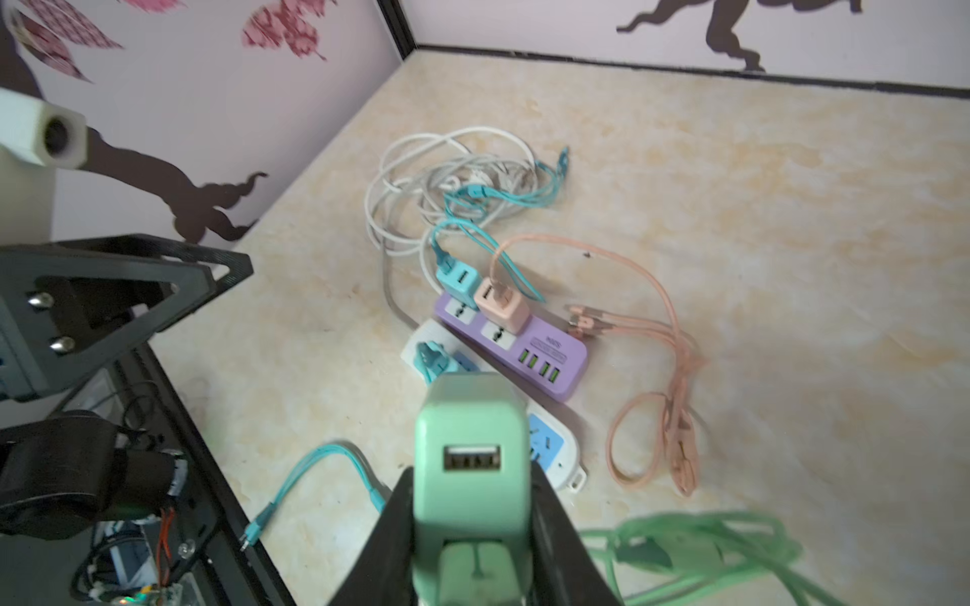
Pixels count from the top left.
(1) When rendering a z-buffer whose values increase with distance from the camera, which has the smaller value, the USB port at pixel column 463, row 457 or the plug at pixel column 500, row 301?
Solution: The USB port.
(2) Would a stick that only spans the distance from the camera to the plug be long enough to touch the USB port from the camera?
Solution: Yes.
